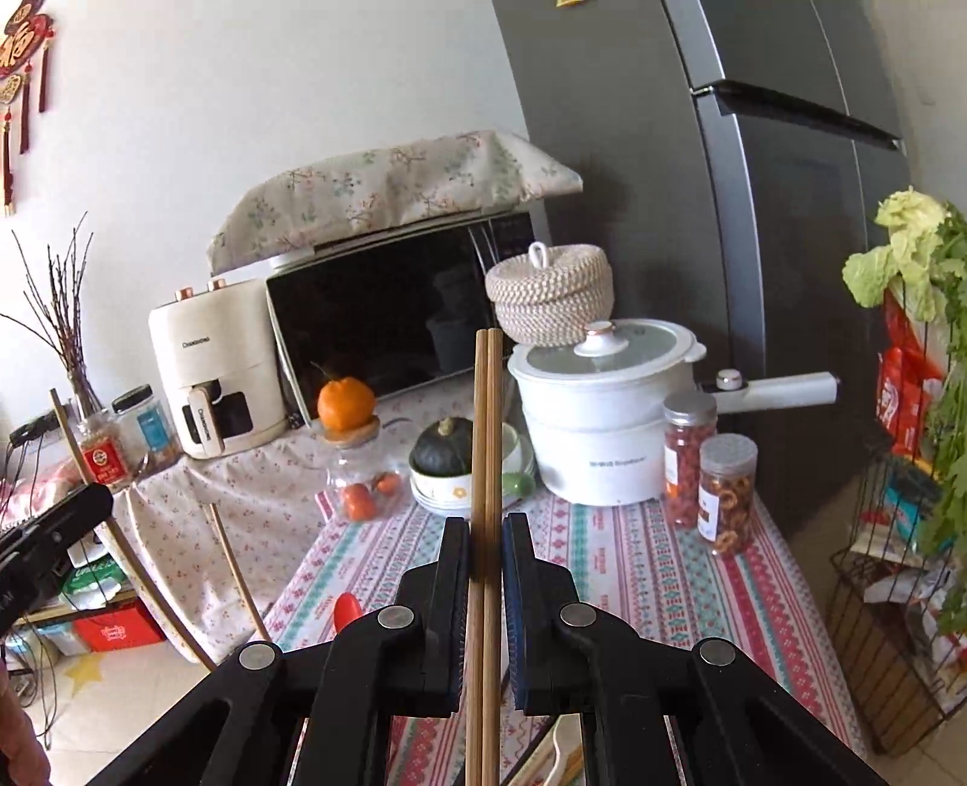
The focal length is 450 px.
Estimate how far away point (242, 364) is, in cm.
70.0
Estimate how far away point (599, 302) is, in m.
0.551
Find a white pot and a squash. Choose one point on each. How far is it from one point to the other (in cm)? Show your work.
White pot: pixel (592, 399), depth ≈ 46.5 cm
Squash: pixel (441, 451), depth ≈ 57.1 cm
Offset in the image plane ≈ 18.2 cm
Depth offset = 57.1 − 46.5 = 10.6 cm
Straight-line distance = √(offset in the image plane² + depth offset²) = √(18.2² + 10.6²) = 21.1 cm
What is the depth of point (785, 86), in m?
0.453
